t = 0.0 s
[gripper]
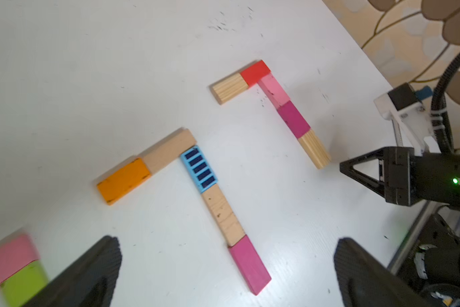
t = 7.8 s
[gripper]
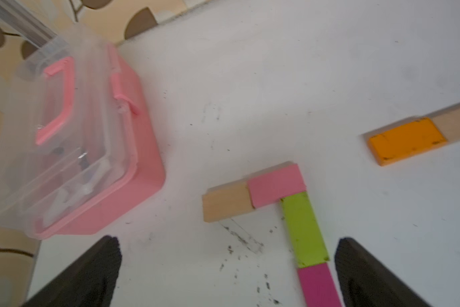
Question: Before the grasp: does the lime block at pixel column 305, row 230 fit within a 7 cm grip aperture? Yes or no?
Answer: Yes.

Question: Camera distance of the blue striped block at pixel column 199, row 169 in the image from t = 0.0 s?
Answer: 31.0 cm from the camera.

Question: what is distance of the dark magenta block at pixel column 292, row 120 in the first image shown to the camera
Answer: Somewhere near 39.3 cm.

